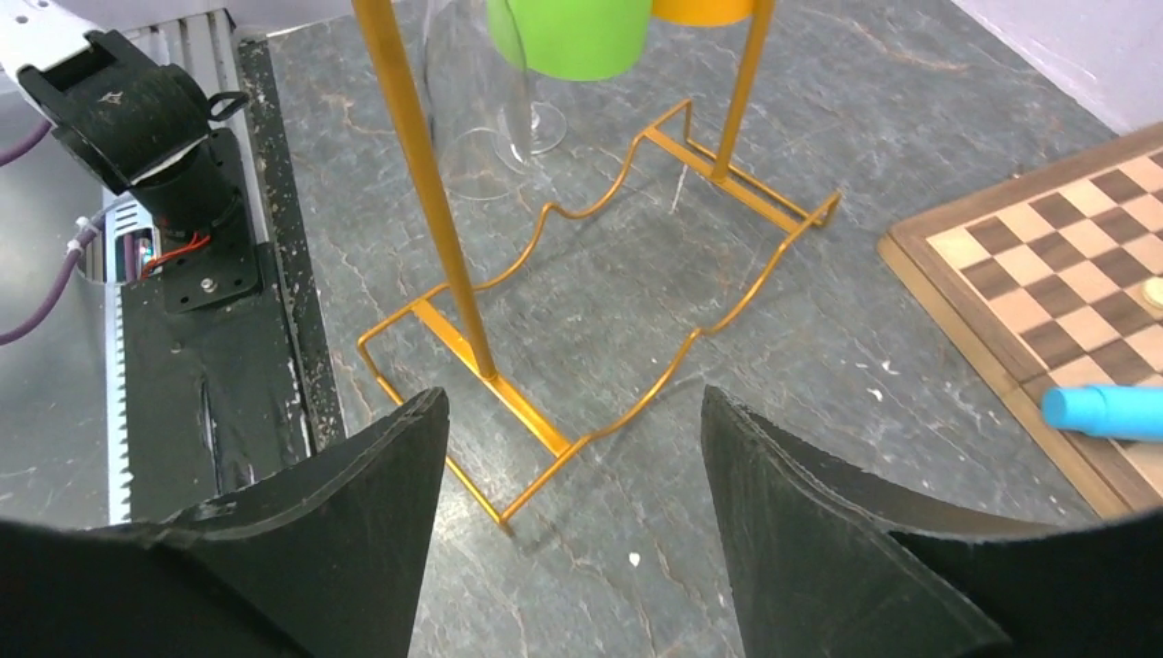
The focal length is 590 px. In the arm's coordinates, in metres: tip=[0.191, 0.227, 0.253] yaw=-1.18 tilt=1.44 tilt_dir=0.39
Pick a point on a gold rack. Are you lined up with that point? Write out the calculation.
Gold rack: at (477, 359)
Going straight down, the gripper lands at: (582, 572)
Error right in the picture ≈ -0.059 m
Error up in the picture ≈ 0.103 m
Picture right, in the arm's axes = (cos(yaw), sin(yaw)) = (cos(-1.18), sin(-1.18)) = (0.381, -0.925)
Picture up, in the arm's axes = (-sin(yaw), cos(yaw)) = (0.925, 0.381)
Move = error right × picture right + error up × picture up = -0.059 × (0.381, -0.925) + 0.103 × (0.925, 0.381) = (0.073, 0.094) m
Target = tip + move = (0.191, 0.227) + (0.073, 0.094) = (0.264, 0.321) m
Length of the move = √(0.073² + 0.094²) = 0.119 m
Lined up (within 0.02 m)? 0.119 ≥ 0.02, so no
